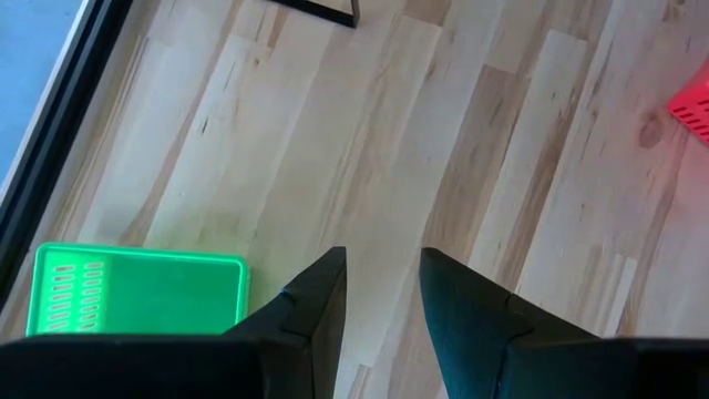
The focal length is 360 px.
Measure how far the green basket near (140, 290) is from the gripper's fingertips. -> 11.2 inches
